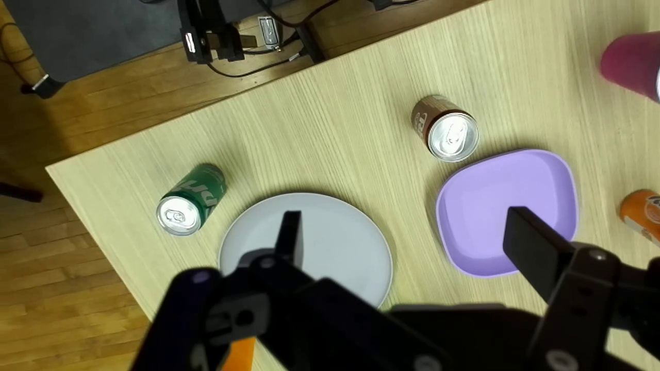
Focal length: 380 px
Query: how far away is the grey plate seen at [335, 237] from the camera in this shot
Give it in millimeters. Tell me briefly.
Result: Around 569 millimetres.
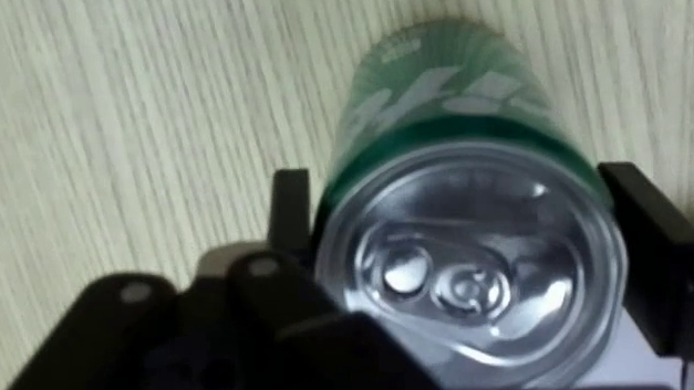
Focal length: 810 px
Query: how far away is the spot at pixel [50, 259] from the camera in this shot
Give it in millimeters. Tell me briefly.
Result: Around 280 millimetres.
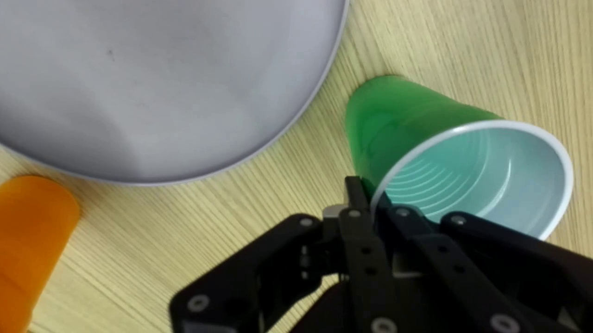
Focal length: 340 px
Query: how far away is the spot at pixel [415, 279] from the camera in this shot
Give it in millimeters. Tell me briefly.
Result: Around 98 millimetres.
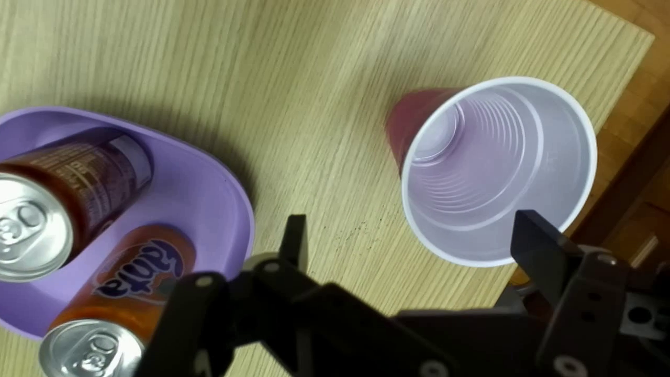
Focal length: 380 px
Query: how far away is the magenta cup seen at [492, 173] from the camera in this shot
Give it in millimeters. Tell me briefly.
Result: Around 236 millimetres.
